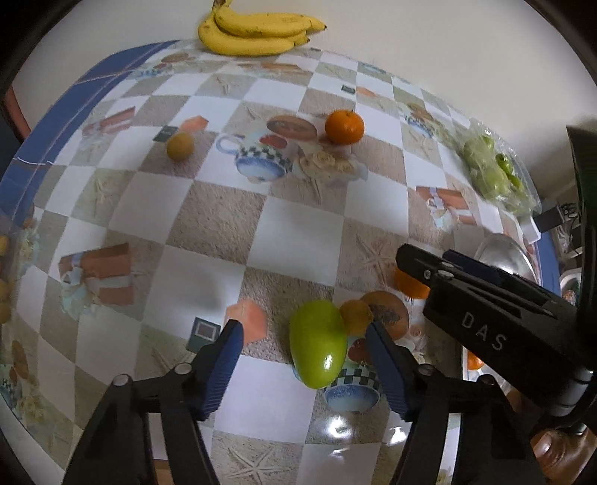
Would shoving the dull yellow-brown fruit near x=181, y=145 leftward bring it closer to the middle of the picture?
no
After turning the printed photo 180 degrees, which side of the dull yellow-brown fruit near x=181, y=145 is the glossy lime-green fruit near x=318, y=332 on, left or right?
left
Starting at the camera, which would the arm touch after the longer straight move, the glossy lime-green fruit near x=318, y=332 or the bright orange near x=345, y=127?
the bright orange
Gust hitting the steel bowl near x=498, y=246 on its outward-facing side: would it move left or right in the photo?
left
